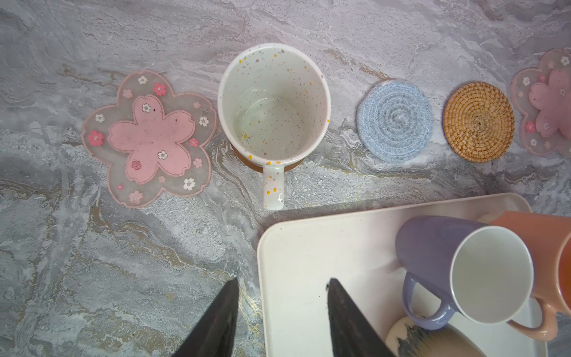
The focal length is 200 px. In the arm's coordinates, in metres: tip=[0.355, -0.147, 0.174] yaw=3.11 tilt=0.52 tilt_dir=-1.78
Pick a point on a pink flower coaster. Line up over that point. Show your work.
Pink flower coaster: pixel (148, 139)
Where the gripper would land: (268, 223)
Gap right in the image: about -0.145 m
Gap up in the image: about 0.098 m
Image right, in the arm's axes = (cos(yaw), sin(yaw)) = (cos(3.11), sin(3.11)) = (-1.000, 0.032)
Image up, in the arm's axes = (-sin(yaw), cos(yaw)) = (-0.032, -1.000)
Move = gap right * image right + gap up * image up = -0.145 * (-1.000, 0.032) + 0.098 * (-0.032, -1.000) = (0.142, -0.103) m
New position = tip + move = (0.355, -0.147) + (0.142, -0.103) = (0.497, -0.250) m
Distance to move = sqrt(0.142^2 + (-0.103)^2) = 0.175 m
Lined up before moving (within 0.02 m)? 0.175 >= 0.02, so no
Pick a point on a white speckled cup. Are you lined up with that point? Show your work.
White speckled cup: pixel (271, 105)
Where the gripper would land: (268, 223)
Gap right in the image: about 0.004 m
Gap up in the image: about 0.136 m
Image right, in the arm's axes = (cos(yaw), sin(yaw)) = (cos(3.11), sin(3.11)) = (-1.000, 0.032)
Image up, in the arm's axes = (-sin(yaw), cos(yaw)) = (-0.032, -1.000)
Move = gap right * image right + gap up * image up = 0.004 * (-1.000, 0.032) + 0.136 * (-0.032, -1.000) = (-0.008, -0.136) m
New position = tip + move = (0.355, -0.147) + (-0.008, -0.136) = (0.347, -0.283) m
Distance to move = sqrt((-0.008)^2 + (-0.136)^2) = 0.136 m
Lined up (within 0.02 m)? 0.136 >= 0.02, so no
